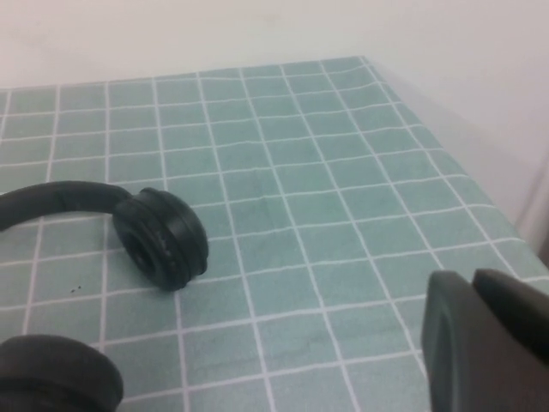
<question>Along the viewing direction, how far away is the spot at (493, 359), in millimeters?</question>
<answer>~67 millimeters</answer>
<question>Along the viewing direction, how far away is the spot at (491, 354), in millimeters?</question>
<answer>~69 millimeters</answer>
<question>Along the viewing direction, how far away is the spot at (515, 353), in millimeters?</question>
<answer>~70 millimeters</answer>
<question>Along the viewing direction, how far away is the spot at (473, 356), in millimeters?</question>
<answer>~68 millimeters</answer>
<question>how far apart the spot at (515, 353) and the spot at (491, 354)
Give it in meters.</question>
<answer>~0.004 meters</answer>
